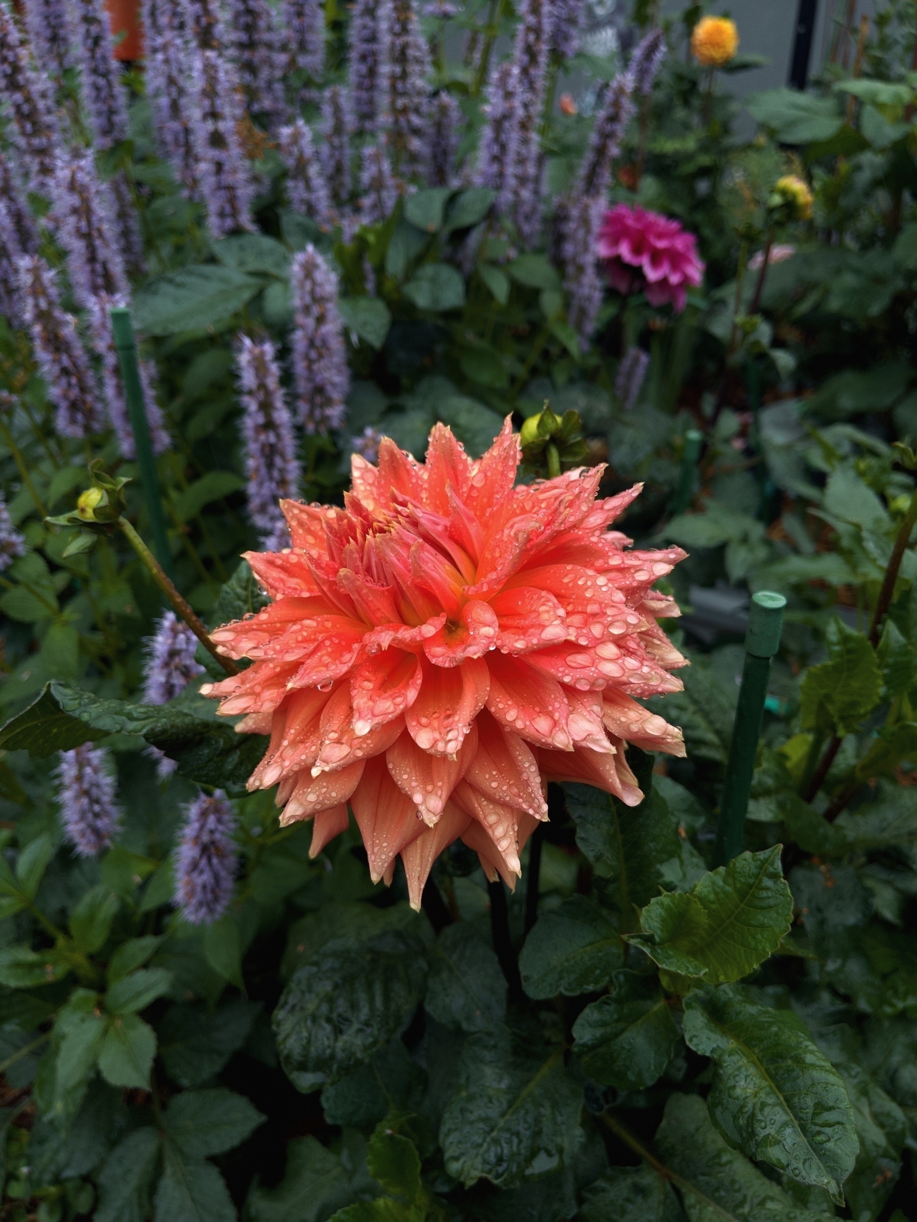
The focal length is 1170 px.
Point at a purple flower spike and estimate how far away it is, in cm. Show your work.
Location: (266, 440)
Endpoints: (251, 340), (278, 550)
Apparent size = √((278 - 251)² + (550 - 340)²) = 212 px
Physical size ≈ 12.6 cm
Distance = focal length × physical size / apparent size = 1170 × 12.6 / 212 = 69.5 cm
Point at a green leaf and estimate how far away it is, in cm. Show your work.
Location: (773, 1089)
Endpoints: (702, 991), (841, 1204)
Apparent size = √((841 - 702)² + (1204 - 991)²) = 254 px
Physical size ≈ 9.0 cm
Distance = focal length × physical size / apparent size = 1170 × 9.0 / 254 = 41.5 cm
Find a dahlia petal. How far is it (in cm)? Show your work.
Location: (383, 816)
Endpoints: (377, 755), (380, 878)
Apparent size = √((380 - 377)² + (878 - 755)²) = 123 px
Physical size ≈ 4.2 cm
Distance = focal length × physical size / apparent size = 1170 × 4.2 / 123 = 40.0 cm
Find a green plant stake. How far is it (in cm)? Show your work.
Location: (749, 722)
Endpoints: (724, 864), (768, 590)
Apparent size = √((768 - 724)² + (864 - 590)²) = 278 px
Physical size ≈ 11.7 cm
Distance = focal length × physical size / apparent size = 1170 × 11.7 / 278 = 49.2 cm
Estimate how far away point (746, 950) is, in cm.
43.5
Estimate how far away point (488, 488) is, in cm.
44.4
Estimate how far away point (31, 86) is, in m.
0.783
